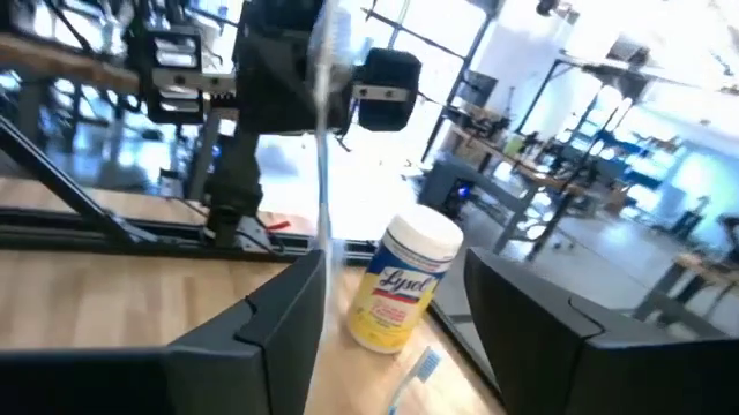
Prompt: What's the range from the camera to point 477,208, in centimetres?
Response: 376 centimetres.

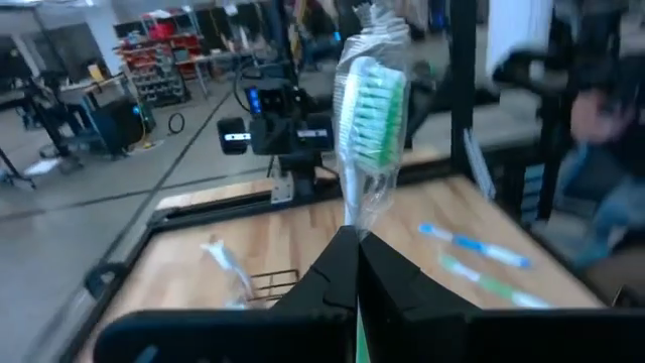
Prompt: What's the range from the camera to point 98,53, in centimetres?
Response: 414 centimetres.

